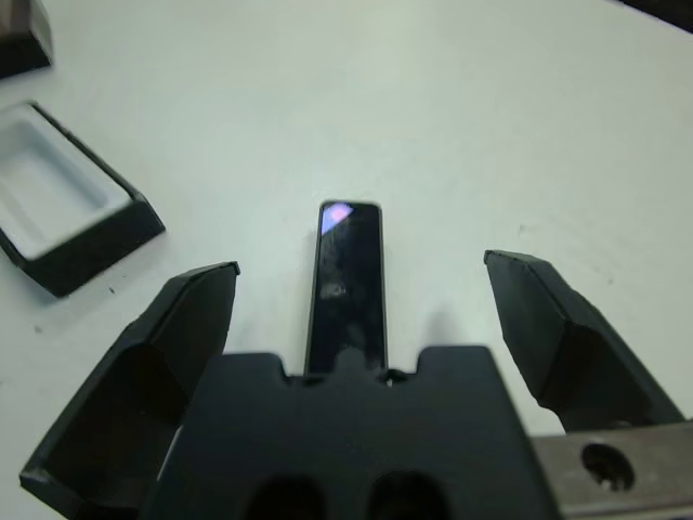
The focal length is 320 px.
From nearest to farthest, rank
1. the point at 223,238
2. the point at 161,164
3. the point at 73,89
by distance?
the point at 223,238, the point at 161,164, the point at 73,89

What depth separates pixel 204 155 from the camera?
18.0 centimetres

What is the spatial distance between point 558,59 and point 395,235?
0.793 feet

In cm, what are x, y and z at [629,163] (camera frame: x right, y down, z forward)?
(16.9, -7.1, 19.7)

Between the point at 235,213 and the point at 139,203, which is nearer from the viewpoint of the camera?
the point at 139,203

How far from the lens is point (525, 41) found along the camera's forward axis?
27.5 cm

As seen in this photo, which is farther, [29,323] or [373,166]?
[373,166]

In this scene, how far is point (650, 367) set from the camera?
129mm

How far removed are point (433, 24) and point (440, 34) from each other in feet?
0.063

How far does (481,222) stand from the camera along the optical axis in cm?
16.5

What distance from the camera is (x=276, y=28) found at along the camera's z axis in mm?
263

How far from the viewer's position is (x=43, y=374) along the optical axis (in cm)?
11.5

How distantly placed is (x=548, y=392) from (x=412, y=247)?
8.8cm

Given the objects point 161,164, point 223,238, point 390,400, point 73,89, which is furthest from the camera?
point 73,89

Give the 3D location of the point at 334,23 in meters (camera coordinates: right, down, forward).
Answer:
(-0.020, -0.218, 0.273)

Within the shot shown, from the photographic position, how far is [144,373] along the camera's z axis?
0.072 meters

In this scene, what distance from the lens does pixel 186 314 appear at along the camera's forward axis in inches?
3.29

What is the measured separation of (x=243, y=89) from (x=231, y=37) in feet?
0.251

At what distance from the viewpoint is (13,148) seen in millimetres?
156

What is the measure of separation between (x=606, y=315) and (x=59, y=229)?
9.73 inches

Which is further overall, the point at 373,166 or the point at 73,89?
the point at 73,89

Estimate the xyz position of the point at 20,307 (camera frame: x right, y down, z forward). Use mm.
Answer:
(-137, 12, 127)

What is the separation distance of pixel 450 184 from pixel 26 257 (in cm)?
18.8
